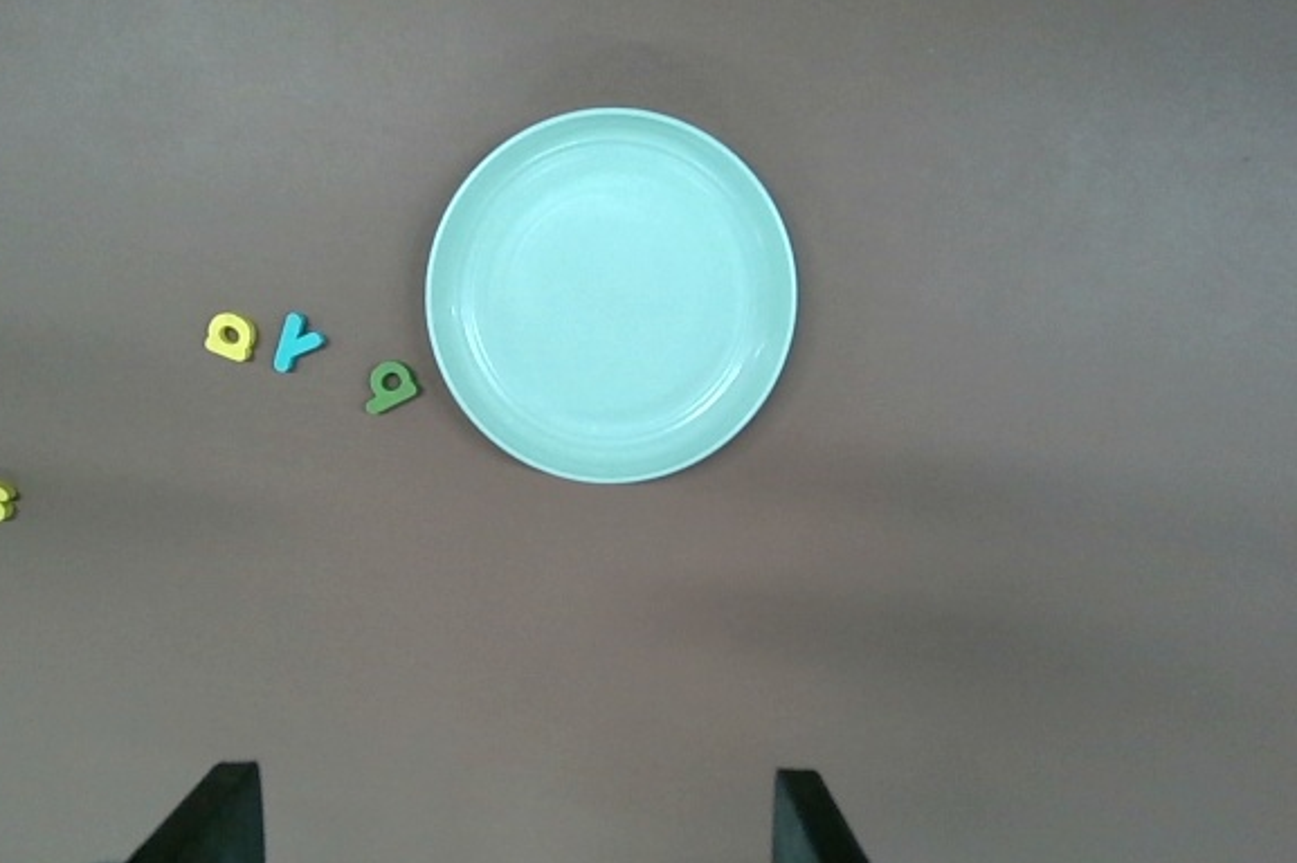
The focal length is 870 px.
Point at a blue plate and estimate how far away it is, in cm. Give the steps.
Location: (614, 275)
Edge pixels: (611, 108), (611, 482)
Apparent size = 482 - 108 = 374 px
Physical size ~ 19.8 cm
Distance = focal length * physical size / apparent size = 870 * 19.8 / 374 = 46.1 cm
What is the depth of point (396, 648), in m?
0.55
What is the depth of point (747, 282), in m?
0.47
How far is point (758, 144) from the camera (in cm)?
46.4
